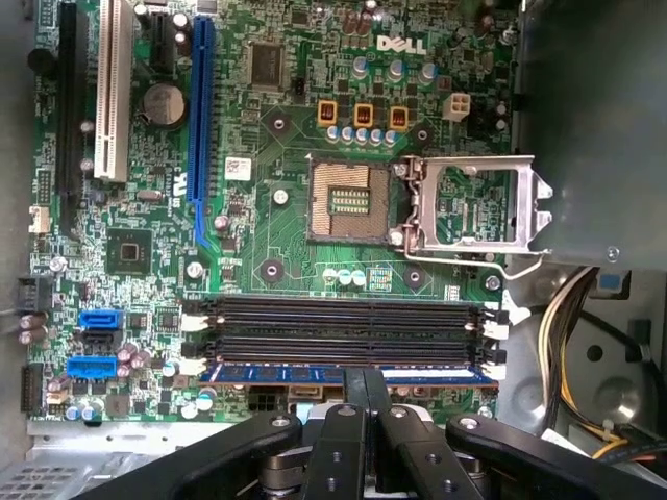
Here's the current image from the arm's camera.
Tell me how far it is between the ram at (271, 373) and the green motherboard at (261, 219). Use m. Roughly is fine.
0.08 meters
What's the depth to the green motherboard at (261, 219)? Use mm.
211 millimeters
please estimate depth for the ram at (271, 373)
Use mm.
196 millimeters
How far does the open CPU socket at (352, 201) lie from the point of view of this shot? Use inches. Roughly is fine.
8 inches
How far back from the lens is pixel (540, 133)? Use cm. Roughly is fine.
21 centimeters
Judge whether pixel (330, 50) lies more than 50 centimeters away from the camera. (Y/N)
N
